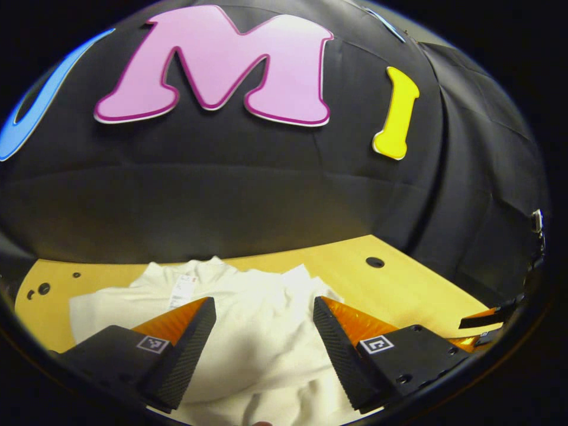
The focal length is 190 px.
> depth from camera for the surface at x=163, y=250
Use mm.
It's about 300mm away.
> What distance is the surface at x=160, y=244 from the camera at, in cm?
Estimated at 28.7cm.
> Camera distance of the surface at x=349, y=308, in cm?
About 11.1cm.
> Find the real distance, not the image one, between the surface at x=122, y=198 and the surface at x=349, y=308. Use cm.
Around 32.4cm, point to point.
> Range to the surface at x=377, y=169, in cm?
About 39.7cm from the camera.
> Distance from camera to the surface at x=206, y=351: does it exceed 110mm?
Yes.
